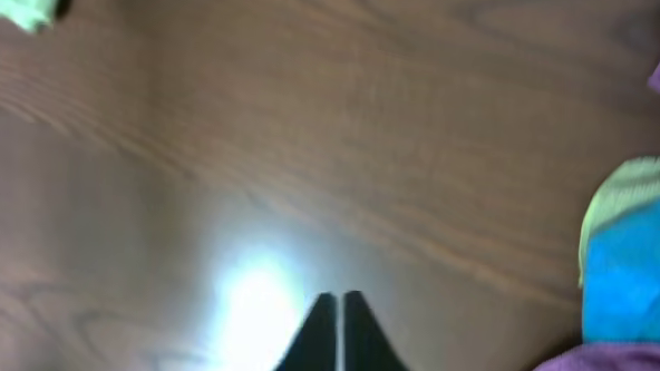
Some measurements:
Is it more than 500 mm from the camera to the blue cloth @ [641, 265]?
nope
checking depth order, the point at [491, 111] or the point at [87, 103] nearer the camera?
the point at [491, 111]
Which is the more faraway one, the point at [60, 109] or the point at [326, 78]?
the point at [60, 109]
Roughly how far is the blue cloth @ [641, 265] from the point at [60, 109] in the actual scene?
approx. 620 mm
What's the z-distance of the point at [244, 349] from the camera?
approx. 396 mm
